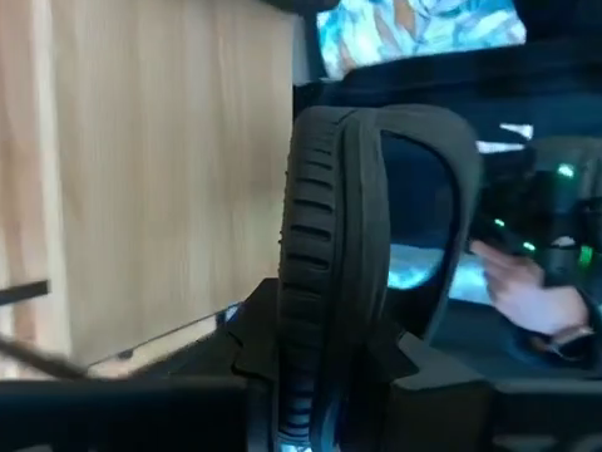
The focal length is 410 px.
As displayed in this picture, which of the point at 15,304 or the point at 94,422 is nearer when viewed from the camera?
the point at 94,422

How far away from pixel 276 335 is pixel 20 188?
287mm

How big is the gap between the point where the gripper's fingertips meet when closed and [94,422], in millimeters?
79

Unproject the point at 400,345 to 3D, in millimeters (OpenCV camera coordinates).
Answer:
(17, 20, 70)

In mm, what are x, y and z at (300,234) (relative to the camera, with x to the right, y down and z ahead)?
(0, 1, 73)

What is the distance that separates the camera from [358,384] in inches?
2.93

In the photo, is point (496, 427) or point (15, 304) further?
point (15, 304)

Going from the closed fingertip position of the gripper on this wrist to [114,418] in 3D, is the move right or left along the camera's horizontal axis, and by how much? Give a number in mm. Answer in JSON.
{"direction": "left", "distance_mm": 18}

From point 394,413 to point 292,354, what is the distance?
2.1cm

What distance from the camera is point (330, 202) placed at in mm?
74

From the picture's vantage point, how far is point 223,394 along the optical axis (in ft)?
0.111

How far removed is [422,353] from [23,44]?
13.15 inches

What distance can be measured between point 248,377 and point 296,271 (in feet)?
0.069

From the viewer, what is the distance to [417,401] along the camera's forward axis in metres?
0.055

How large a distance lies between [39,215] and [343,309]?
0.984 ft

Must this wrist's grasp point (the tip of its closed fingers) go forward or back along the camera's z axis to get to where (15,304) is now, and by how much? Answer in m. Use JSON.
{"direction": "forward", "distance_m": 0.168}

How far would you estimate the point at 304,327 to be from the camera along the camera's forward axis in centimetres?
7.3

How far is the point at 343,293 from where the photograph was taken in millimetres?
72

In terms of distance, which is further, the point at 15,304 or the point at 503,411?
the point at 15,304

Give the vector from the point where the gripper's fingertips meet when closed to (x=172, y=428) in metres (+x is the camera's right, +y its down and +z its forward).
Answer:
(-0.013, -0.002, -0.075)

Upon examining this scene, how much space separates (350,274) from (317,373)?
0.063ft

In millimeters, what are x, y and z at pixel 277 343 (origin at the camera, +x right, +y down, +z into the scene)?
(-4, 21, 73)

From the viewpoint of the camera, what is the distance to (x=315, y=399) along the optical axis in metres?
0.076

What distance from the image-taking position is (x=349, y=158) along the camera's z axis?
0.080m

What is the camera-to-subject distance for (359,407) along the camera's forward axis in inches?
2.92
